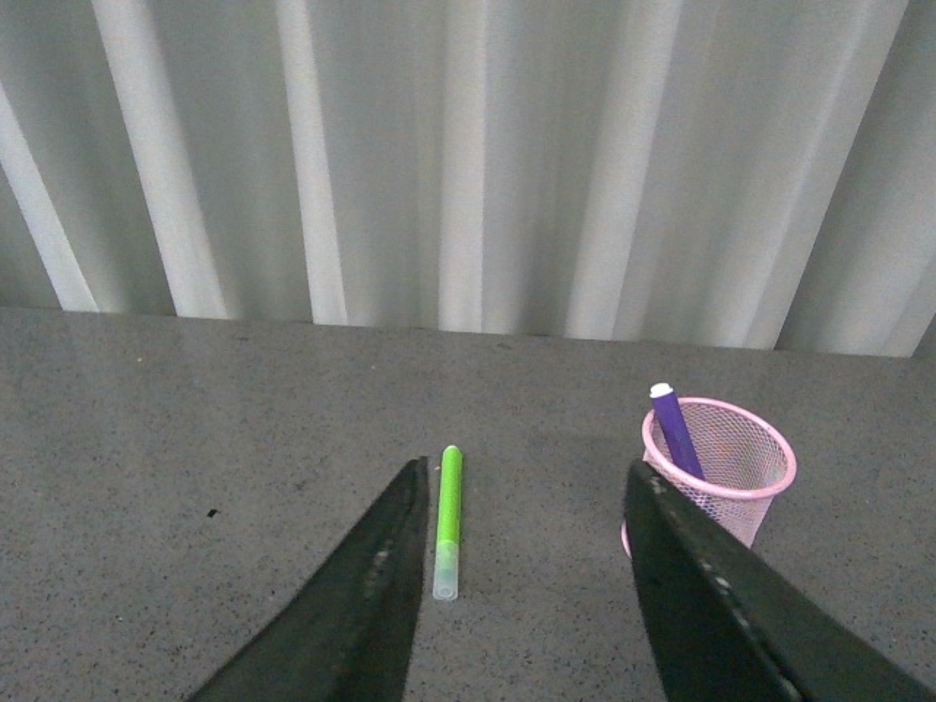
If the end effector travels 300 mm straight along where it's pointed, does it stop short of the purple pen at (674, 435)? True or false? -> false
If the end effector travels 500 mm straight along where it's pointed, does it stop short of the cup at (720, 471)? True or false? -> false
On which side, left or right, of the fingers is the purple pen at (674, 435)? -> right
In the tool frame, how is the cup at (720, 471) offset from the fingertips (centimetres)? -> right 17.0 cm, down 20.5 cm and forward 23.9 cm
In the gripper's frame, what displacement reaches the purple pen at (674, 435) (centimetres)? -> right 12.2 cm, down 15.5 cm and forward 21.7 cm
